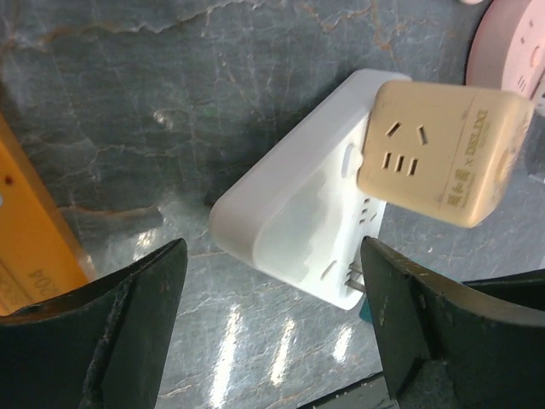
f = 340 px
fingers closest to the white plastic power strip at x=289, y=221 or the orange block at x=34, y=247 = white plastic power strip
